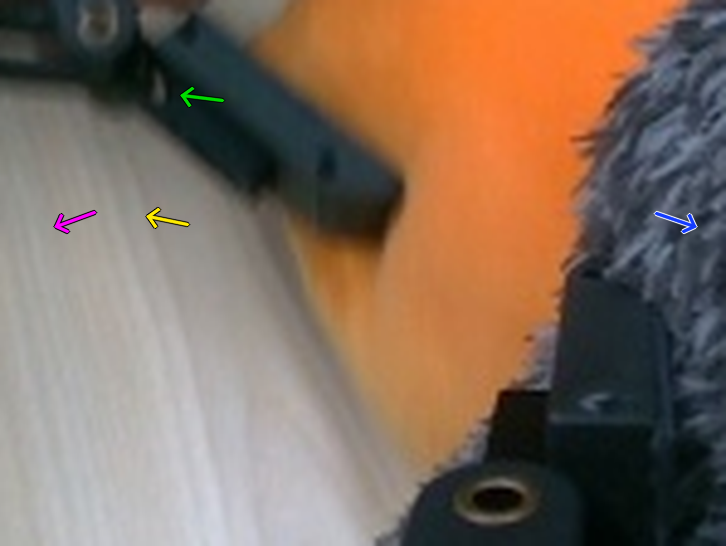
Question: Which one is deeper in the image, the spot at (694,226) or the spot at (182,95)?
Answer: spot at (182,95)

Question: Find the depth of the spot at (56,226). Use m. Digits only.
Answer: 0.282

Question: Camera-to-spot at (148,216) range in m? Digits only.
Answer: 0.275

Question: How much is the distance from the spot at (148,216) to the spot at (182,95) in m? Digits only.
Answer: 0.119

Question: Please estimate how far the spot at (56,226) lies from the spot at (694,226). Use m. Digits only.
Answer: 0.221

